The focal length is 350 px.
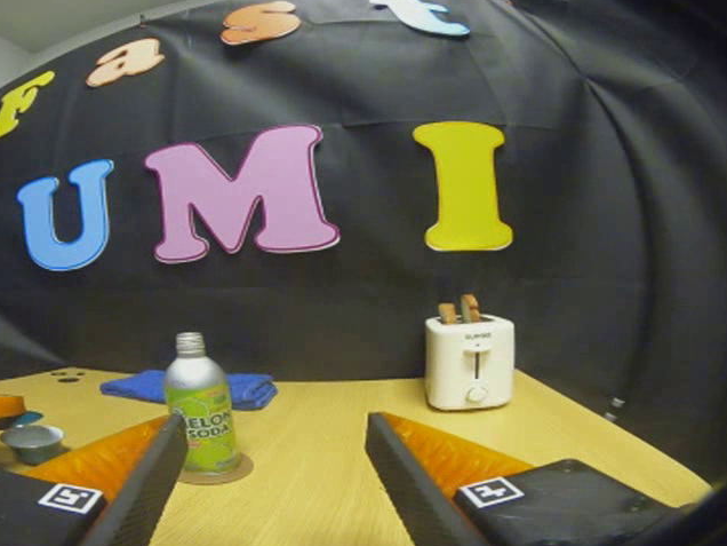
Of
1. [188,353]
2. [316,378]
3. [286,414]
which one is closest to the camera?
[188,353]

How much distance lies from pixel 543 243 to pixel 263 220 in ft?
1.87

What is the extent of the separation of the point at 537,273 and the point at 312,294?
0.47 meters

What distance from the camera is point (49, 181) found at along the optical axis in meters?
0.55

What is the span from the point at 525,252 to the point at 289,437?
22.53 inches

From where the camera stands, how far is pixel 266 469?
0.31 metres

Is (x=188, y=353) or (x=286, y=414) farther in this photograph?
(x=286, y=414)

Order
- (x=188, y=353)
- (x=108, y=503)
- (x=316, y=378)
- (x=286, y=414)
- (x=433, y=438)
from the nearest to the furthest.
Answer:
(x=108, y=503) < (x=433, y=438) < (x=188, y=353) < (x=286, y=414) < (x=316, y=378)

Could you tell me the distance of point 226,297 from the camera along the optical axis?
61.8 centimetres

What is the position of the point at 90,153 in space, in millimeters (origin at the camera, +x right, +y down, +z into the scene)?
(-598, -348, 568)

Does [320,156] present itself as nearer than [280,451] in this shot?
No

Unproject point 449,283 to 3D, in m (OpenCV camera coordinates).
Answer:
(0.166, 0.018, 0.639)

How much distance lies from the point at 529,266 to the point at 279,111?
597mm

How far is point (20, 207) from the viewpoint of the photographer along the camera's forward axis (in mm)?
509

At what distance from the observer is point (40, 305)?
1.919ft

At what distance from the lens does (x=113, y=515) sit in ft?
0.14

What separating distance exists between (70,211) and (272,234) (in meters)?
0.51

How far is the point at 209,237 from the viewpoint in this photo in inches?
23.81

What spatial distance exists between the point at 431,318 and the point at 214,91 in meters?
0.68

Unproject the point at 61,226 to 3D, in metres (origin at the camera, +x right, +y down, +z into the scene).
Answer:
(-0.694, -0.155, 0.575)

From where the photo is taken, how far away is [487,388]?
470mm

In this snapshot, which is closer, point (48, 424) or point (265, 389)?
point (48, 424)

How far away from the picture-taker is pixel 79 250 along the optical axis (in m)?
0.57
